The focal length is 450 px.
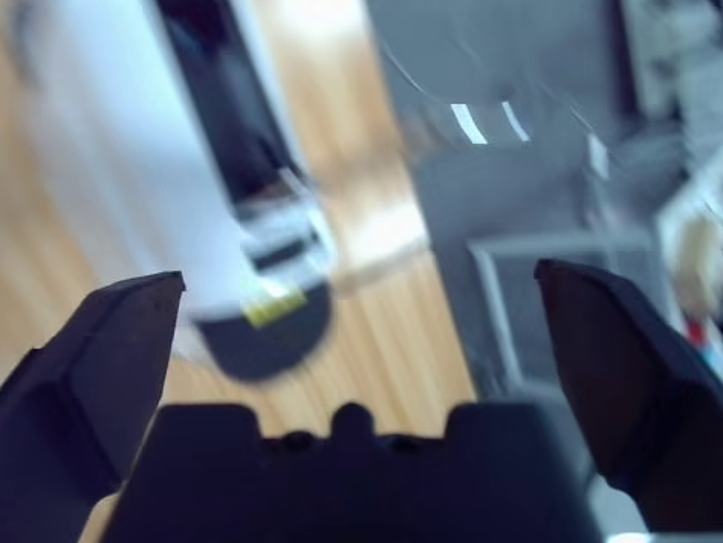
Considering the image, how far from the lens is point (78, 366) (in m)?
0.071

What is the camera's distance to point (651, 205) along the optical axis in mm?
3398

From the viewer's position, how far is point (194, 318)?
0.902 ft

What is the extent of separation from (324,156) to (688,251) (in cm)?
135.9

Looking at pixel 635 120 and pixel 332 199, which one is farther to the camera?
pixel 635 120

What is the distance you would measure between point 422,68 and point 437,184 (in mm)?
437

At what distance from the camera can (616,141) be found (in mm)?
3023

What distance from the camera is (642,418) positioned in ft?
0.247

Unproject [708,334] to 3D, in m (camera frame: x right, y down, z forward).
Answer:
(1.115, 0.202, 1.468)

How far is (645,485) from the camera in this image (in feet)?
0.256

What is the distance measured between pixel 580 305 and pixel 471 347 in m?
1.919

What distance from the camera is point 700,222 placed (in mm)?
1454

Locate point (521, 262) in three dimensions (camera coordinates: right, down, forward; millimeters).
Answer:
(785, -43, 2248)

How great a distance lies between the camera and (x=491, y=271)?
1952 mm

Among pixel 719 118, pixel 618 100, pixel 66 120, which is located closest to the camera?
pixel 66 120

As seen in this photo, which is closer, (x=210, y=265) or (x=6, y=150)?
(x=210, y=265)

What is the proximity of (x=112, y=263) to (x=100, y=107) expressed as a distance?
4.92 inches

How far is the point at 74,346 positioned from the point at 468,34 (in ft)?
7.260

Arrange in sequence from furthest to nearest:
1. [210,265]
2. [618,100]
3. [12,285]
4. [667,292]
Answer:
[618,100] → [667,292] → [12,285] → [210,265]

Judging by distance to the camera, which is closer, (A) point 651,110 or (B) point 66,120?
(B) point 66,120

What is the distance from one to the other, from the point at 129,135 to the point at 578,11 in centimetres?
313.0

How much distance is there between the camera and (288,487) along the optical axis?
0.048 meters

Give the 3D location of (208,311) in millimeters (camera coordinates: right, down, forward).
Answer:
(-90, 24, 265)
